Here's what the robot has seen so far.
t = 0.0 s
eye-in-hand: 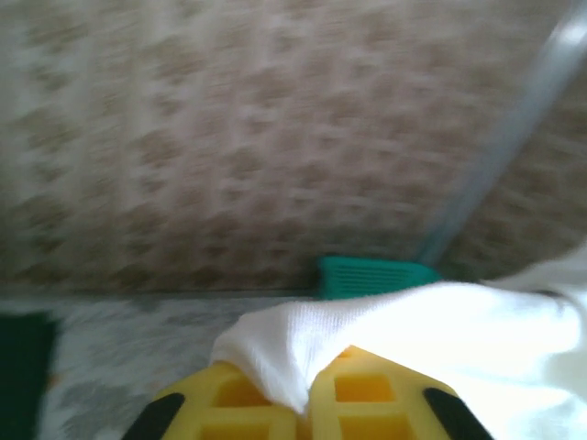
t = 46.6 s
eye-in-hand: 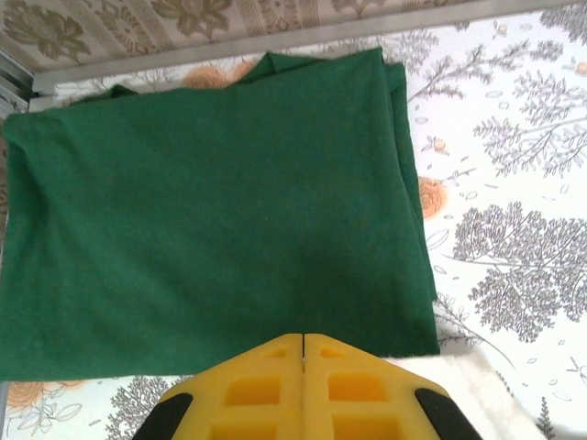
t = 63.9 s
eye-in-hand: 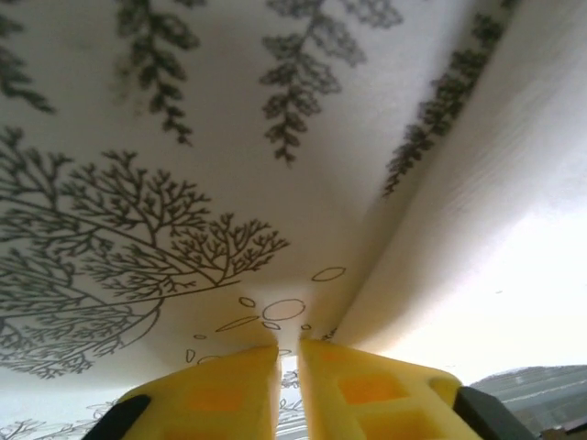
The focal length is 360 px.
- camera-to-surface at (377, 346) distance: 0.09 metres
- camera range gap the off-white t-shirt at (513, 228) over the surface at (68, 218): 0.02 metres
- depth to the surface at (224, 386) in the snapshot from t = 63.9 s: 0.07 metres
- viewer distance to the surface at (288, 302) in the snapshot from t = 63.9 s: 0.07 metres
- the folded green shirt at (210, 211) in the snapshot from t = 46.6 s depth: 0.25 metres
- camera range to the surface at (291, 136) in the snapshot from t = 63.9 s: 0.04 metres
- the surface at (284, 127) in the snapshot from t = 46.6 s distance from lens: 0.26 metres
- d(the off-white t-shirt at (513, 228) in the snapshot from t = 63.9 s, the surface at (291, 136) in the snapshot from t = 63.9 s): 0.05 metres
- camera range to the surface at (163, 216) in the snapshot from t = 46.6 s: 0.26 metres
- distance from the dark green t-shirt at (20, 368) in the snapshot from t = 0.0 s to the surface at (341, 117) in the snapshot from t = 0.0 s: 0.61 metres
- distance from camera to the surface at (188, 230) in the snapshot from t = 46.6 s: 0.25 metres
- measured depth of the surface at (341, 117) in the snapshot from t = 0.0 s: 0.63 metres
